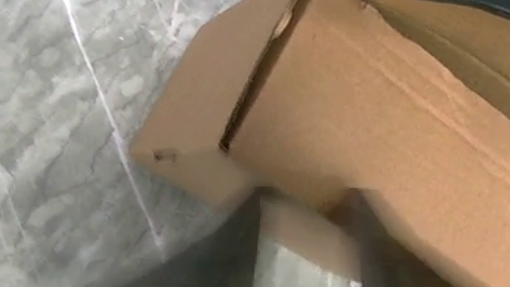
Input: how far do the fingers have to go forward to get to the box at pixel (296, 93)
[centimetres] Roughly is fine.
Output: 2
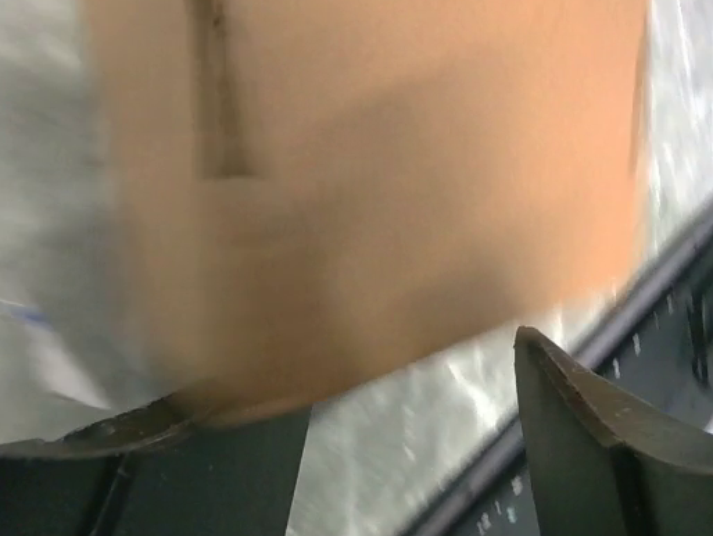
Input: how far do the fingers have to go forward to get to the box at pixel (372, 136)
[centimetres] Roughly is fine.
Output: 4
